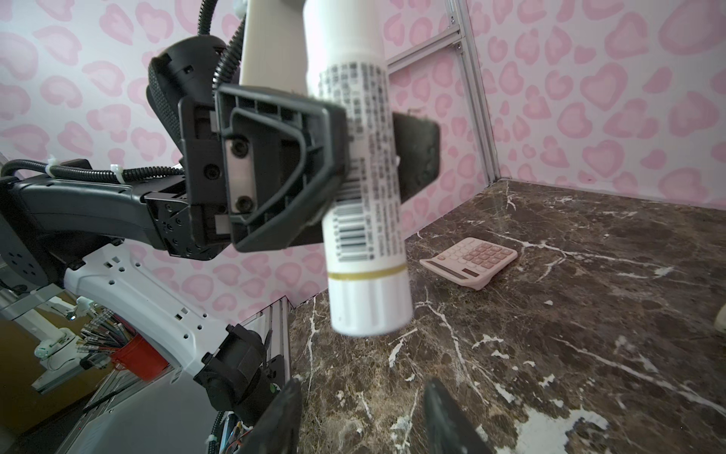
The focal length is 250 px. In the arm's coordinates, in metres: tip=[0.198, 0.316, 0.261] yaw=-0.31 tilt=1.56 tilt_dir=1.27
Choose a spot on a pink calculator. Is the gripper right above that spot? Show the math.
Pink calculator: pixel (469, 261)
Spot straight below the gripper: below the image
Offset right in the image ≈ 0.114 m
Offset up in the image ≈ 0.341 m
Image right, in the arm's axes = (cos(yaw), sin(yaw)) = (cos(-0.31), sin(-0.31)) = (0.952, -0.305)
Image up, in the arm's axes = (-sin(yaw), cos(yaw)) = (0.305, 0.952)
Move = offset right × image right + offset up × image up = 0.114 × (0.952, -0.305) + 0.341 × (0.305, 0.952) = (0.213, 0.290) m
Target = tip + move = (0.198, 0.316) + (0.213, 0.290) = (0.411, 0.606) m
Distance to move = √(0.213² + 0.290²) = 0.360 m
Lined up (within 0.02 m)? 0.360 ≥ 0.02, so no
